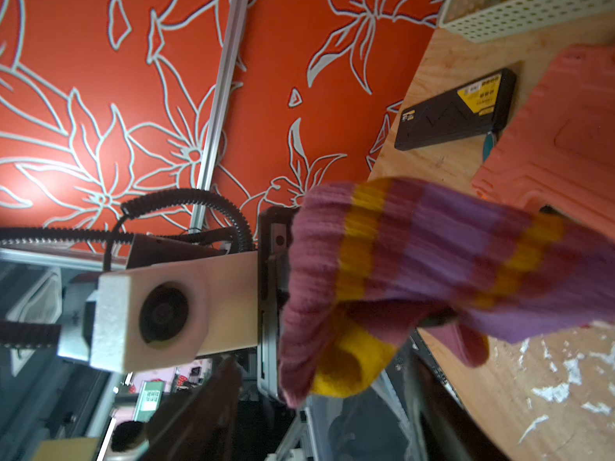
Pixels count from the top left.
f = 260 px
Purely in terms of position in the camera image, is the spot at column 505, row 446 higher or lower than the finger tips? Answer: lower
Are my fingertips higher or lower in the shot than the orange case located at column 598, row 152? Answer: lower
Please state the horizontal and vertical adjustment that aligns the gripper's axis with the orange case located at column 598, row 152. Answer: right by 271 mm, up by 28 mm
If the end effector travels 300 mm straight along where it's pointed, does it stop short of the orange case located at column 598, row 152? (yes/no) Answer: no
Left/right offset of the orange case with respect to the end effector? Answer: right by 271 mm
